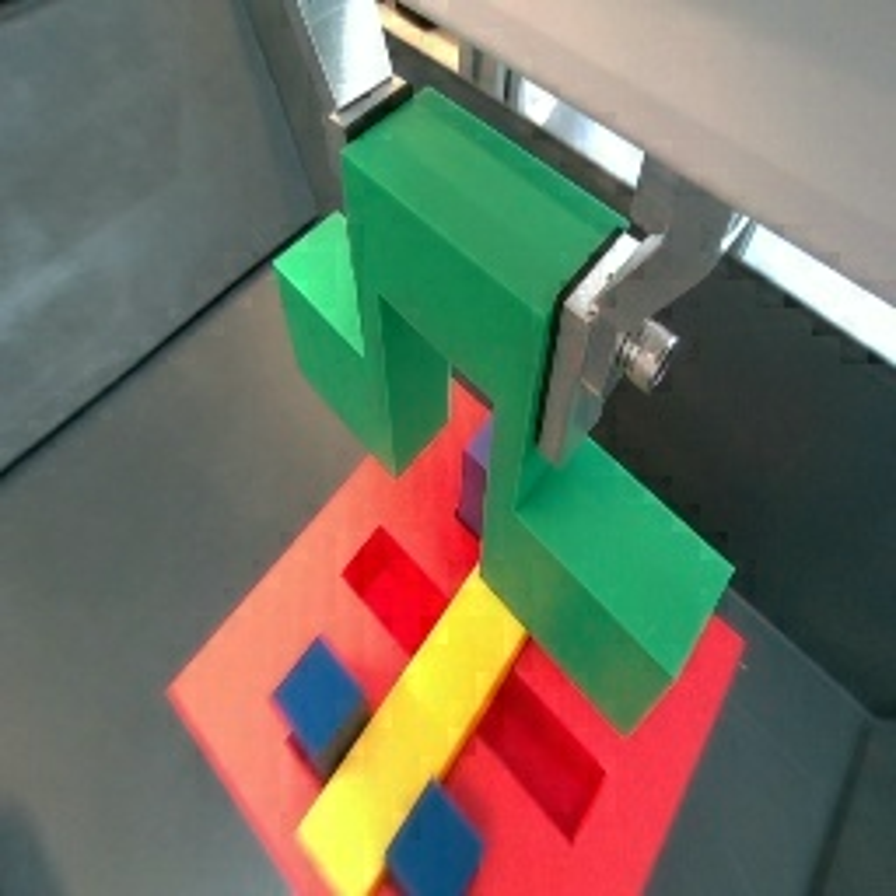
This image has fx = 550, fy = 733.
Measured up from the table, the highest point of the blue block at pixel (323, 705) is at 10.9 cm.
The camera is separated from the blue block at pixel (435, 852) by 21.5 cm.
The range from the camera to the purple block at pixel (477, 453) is 29.5 cm.
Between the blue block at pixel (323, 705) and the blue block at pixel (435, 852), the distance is 6.5 cm.
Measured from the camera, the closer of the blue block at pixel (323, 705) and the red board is the blue block.
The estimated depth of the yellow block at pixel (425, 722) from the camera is 26.1 cm.
